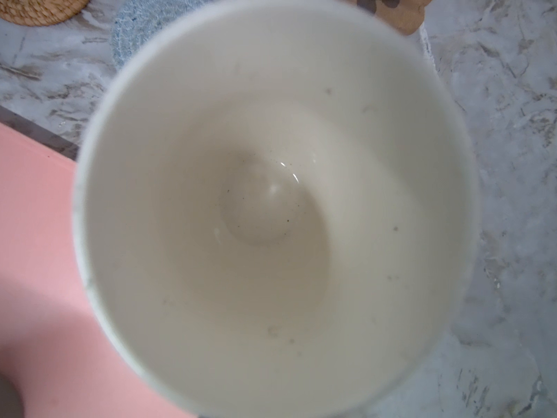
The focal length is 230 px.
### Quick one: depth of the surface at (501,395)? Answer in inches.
9.1

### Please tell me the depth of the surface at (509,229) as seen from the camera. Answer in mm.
242

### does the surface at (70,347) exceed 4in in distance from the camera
yes

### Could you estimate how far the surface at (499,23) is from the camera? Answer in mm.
255

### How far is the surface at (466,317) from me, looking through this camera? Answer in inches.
9.1

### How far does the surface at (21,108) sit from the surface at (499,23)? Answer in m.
0.461

